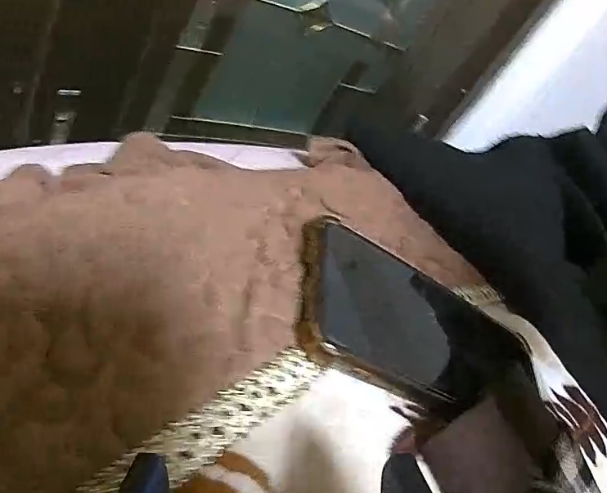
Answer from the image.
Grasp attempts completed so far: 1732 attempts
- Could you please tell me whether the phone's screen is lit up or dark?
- The phone's screen is dark.
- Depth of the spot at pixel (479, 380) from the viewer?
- Depth: 22.2 centimeters.
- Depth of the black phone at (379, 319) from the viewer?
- That's 20.5 centimeters.
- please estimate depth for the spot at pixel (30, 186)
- It's 16.1 centimeters away.
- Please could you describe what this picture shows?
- A phone with a dark screen rests on brown, fluffy-looking fabric with a patterned gold trim, beside a dark cloth and in front of a dark panelled piece of furniture.
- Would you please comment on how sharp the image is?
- The image is rather soft and blurry, with little fine detail.
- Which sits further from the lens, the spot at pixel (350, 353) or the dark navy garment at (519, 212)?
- The dark navy garment at (519, 212) is more distant.
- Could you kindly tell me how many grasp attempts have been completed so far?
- So far, 1732 grasp attempts have been completed.
